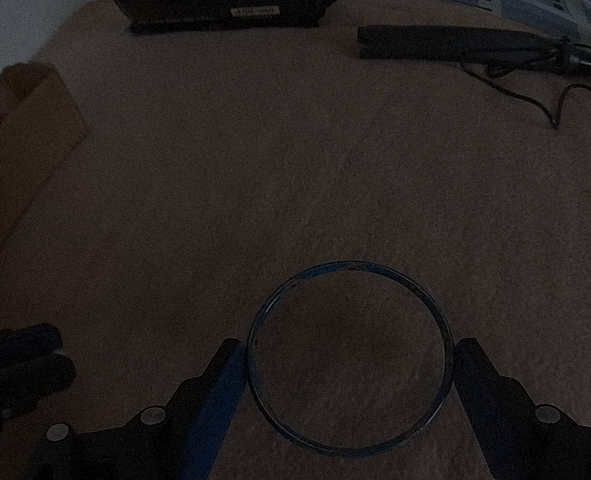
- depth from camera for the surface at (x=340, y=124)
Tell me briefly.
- Depth: 201 mm.
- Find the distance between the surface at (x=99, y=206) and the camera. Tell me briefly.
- Around 196 mm.
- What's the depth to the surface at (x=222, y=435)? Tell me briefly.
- About 89 mm.
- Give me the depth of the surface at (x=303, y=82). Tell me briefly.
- Close to 229 mm.
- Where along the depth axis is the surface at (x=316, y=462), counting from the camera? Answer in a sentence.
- Its depth is about 112 mm.
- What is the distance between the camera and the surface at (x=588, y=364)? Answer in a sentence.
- I'd say 108 mm.
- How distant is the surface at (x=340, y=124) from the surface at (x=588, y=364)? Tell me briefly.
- approx 182 mm
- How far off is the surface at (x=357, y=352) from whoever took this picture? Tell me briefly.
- About 132 mm from the camera.
